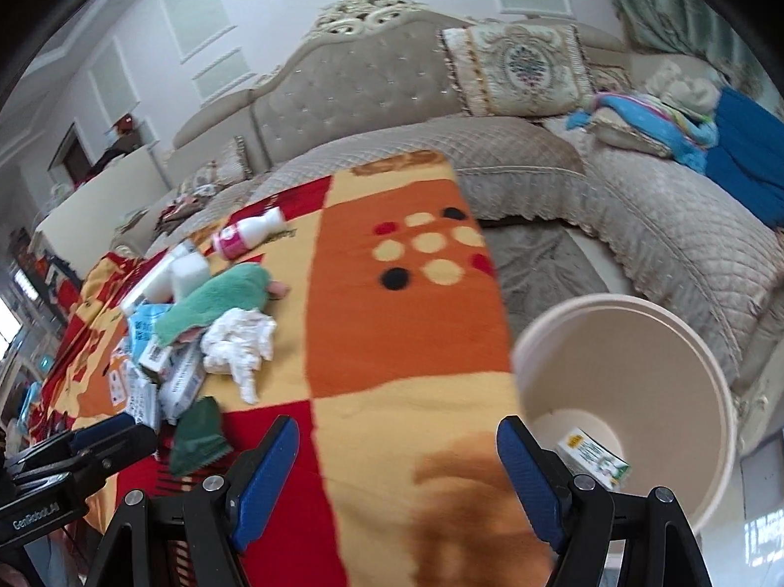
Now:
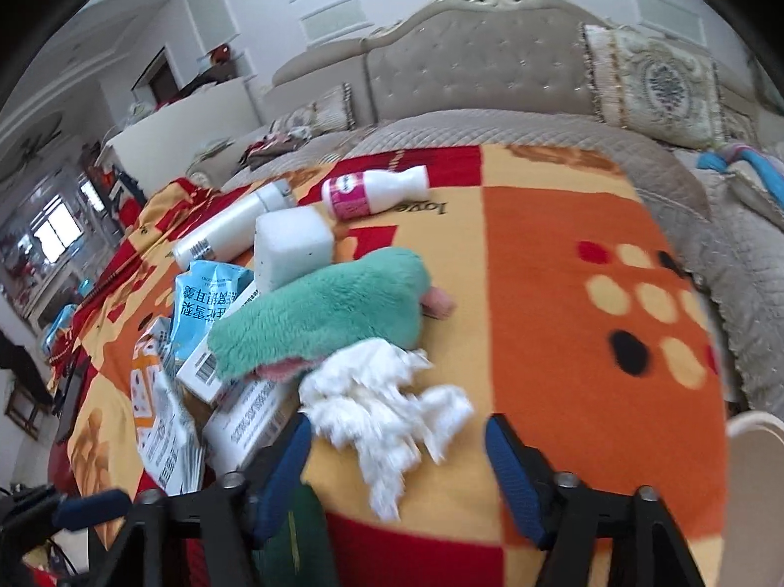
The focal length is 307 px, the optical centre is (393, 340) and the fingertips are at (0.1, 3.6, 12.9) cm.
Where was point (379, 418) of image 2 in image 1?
[235, 343]
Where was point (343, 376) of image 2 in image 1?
[220, 331]
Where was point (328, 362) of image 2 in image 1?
[212, 326]
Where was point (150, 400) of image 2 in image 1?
[124, 386]
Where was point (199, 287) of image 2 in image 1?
[144, 321]
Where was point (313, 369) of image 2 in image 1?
[206, 331]
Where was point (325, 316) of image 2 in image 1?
[209, 305]
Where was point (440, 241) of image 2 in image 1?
[288, 255]
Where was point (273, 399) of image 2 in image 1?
[193, 363]
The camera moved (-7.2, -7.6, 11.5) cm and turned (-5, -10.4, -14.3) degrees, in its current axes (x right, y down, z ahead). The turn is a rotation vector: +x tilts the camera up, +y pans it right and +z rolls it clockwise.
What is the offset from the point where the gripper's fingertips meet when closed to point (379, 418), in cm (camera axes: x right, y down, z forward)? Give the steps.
Same point in image 1: (235, 343)
Lens distortion: small
With the camera's turn undone = (235, 343) rotated by (5, 10.4, 14.3) degrees = (306, 287)
Parallax in y = 287 - 418 = -131 px
Pixels from centre = 287 - 340 = -53 px
Depth = (focal length * move down - pixels from centre * move ahead) / parallax = (307 * (-7.6) - (-53) * 11.5) / (-131) = (-2333.2 - (-609.5)) / (-131) = -1723.7 / (-131) = 13.2 cm
Right of the camera = (x - centre x) * depth / focal length = (379 - 393) * 13.2 / 307 = -0.6 cm
Down from the camera = (y - centre y) * depth / focal length = (418 - 340) * 13.2 / 307 = 3.4 cm
From the fingertips = (right, down, depth) - fingertips = (-0.6, 3.4, 13.2) - (0.1, 3.6, 12.9) = (-0.7, -0.2, 0.3) cm
Would the fingertips close on that exact spot? yes
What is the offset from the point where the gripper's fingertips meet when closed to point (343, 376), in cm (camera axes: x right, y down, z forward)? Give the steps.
Same point in image 1: (220, 331)
Lens distortion: too large to triangulate
Estimated depth: about 13.4 cm
Right of the camera = (x - centre x) * depth / focal length = (343 - 393) * 13.4 / 307 = -2.2 cm
Down from the camera = (y - centre y) * depth / focal length = (376 - 340) * 13.4 / 307 = 1.6 cm
From the fingertips = (right, down, depth) - fingertips = (-2.2, 1.6, 13.4) - (0.1, 3.6, 12.9) = (-2.3, -2.0, 0.5) cm
Would the fingertips close on that exact spot? no
